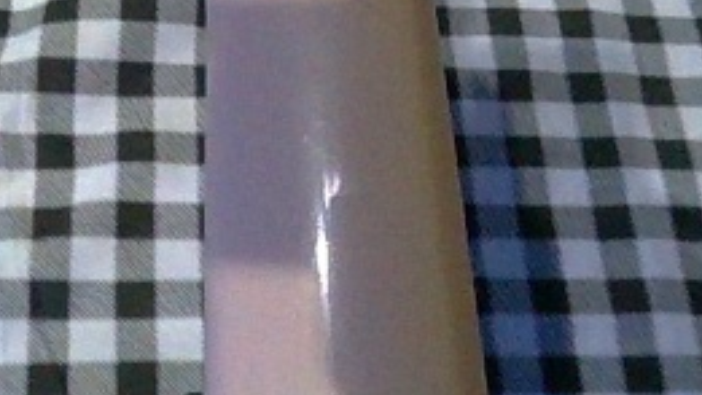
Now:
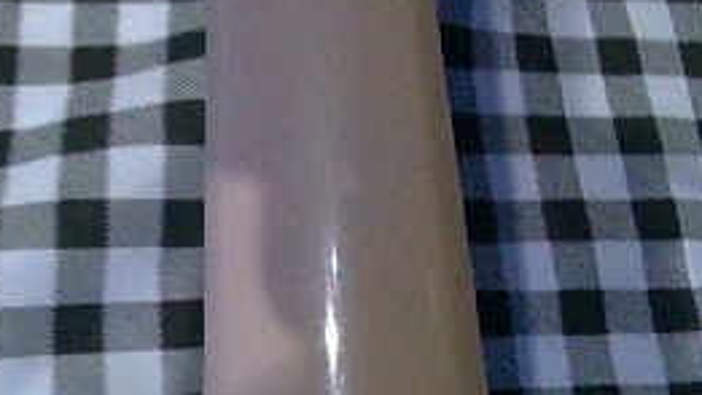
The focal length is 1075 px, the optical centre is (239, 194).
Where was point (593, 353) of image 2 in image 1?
[520, 112]
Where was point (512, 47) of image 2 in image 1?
out of view
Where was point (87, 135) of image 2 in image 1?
out of view
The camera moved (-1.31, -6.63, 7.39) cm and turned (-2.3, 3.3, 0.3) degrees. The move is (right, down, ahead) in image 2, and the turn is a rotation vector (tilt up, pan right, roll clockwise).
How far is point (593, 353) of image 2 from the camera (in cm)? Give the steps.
Same point in image 1: (520, 112)
Lens distortion: small
With the camera's turn undone = (520, 112) rotated by (2.3, -3.3, -0.3) degrees = (455, 69)
Parallax in y = 69 - 353 = -284 px
Pixels from centre = 69 - 194 = -125 px
Depth = (focal length · move down - pixels from centre · move ahead) / parallax = (1075 · (-6.63) - (-125) · 7.39) / (-284) = (-7127.25 - (-923.75)) / (-284) = -6203.5 / (-284) = 21.8 cm
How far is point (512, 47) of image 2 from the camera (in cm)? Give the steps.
Same point in image 1: out of view, so can't triangulate
Estimated depth ≈ 24.0 cm
